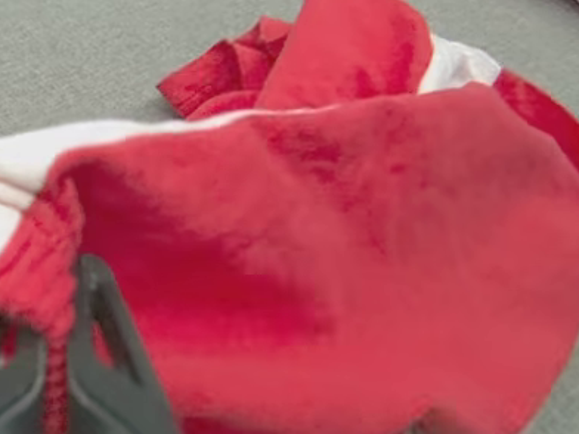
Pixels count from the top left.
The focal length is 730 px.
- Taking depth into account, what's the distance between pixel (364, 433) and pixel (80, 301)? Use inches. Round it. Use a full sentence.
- The distance separating pixel (364, 433) and pixel (80, 301) is roughly 3 inches.
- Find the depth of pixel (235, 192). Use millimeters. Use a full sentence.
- Along the camera's viewing axis, pixel (235, 192) is 133 millimeters out.
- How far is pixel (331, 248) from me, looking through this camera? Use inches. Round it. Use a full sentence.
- From where the picture was taken, pixel (331, 248) is about 6 inches away.
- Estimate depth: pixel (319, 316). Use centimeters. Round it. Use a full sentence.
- The distance between the lens and pixel (319, 316) is 15 centimeters.
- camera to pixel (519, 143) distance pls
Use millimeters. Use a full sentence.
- In this image, the depth of pixel (519, 143) is roughly 242 millimeters.
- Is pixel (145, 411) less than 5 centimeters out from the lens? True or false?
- false
